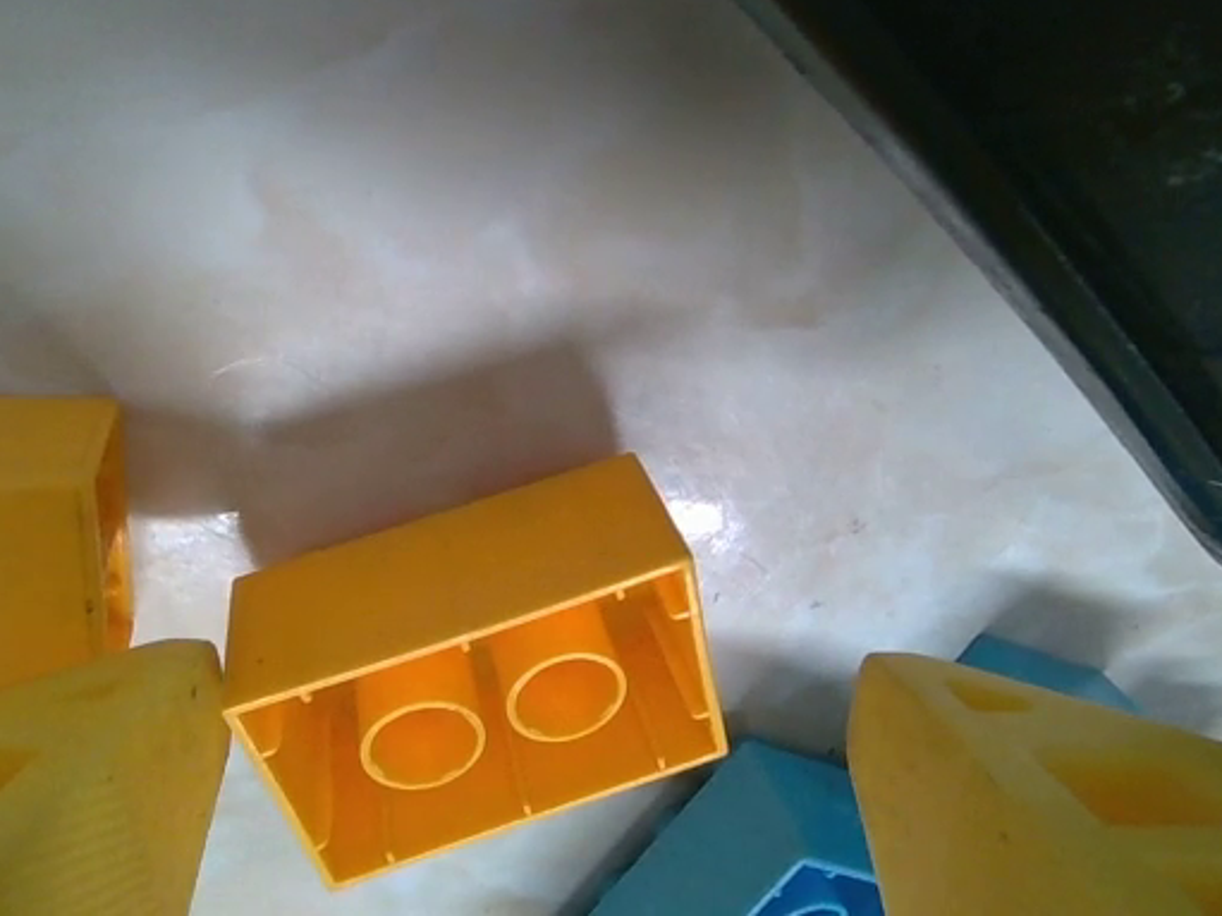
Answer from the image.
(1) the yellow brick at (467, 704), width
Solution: Maybe 4.6 cm.
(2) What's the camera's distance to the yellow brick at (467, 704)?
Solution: Close to 9.5 cm.
